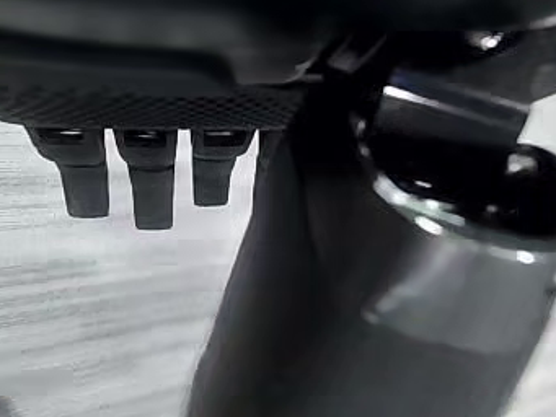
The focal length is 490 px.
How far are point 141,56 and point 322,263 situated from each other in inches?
1.44

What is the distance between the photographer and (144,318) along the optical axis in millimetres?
621

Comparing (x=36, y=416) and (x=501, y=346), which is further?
(x=36, y=416)

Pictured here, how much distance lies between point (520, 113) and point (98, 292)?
0.60m

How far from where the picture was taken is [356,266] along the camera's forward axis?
0.215ft

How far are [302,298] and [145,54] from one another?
4.0 centimetres

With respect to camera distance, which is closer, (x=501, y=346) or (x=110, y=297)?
(x=501, y=346)

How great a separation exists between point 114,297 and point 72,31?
23.30 inches

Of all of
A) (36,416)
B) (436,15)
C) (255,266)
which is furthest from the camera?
(36,416)

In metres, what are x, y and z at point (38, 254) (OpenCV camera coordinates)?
(-0.285, 0.055, 0.572)

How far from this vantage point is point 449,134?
0.217 feet

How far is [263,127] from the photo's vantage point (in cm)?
9.0

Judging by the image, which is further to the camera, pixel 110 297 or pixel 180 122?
pixel 110 297

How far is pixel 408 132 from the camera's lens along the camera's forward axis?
0.215 ft

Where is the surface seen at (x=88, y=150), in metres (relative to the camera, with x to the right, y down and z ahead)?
(-0.049, -0.015, 0.124)

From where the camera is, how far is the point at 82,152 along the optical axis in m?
0.12

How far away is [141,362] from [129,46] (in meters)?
0.61

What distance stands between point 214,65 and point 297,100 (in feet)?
0.05

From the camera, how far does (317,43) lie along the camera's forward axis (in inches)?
2.42

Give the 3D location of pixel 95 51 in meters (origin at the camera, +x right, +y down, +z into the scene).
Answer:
(-0.023, -0.020, 0.061)

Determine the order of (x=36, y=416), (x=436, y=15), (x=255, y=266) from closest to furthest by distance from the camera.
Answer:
1. (x=436, y=15)
2. (x=255, y=266)
3. (x=36, y=416)

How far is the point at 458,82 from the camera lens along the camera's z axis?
64 millimetres

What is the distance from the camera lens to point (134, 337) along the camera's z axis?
0.61 metres
